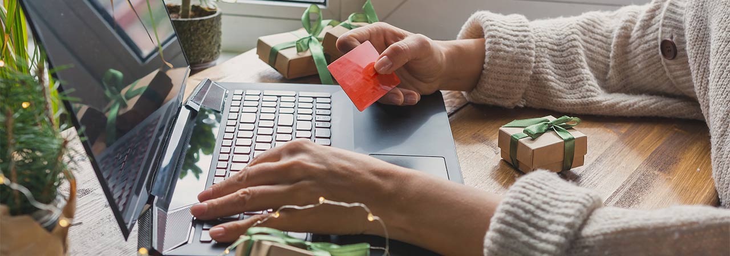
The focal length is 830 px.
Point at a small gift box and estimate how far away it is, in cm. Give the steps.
Position in the image: (543, 143)
Opposite edges: (498, 143), (587, 145)
Apparent size = √((587 − 498)² + (145 − 143)²) = 89 px
Physical size ≈ 10.0 cm
Distance from the camera = focal length × physical size ÷ apparent size = 830 × 10.0 ÷ 89 = 93.3 cm
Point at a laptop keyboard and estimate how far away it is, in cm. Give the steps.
Position in the image: (267, 132)
Opposite edges: (198, 236), (328, 93)
Apparent size = √((328 − 198)² + (236 − 93)²) = 193 px
Physical size ≈ 22.4 cm
Distance from the camera = focal length × physical size ÷ apparent size = 830 × 22.4 ÷ 193 = 96.3 cm
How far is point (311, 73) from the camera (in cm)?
118.5
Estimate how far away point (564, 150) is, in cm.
92.4
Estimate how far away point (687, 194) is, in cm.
90.9
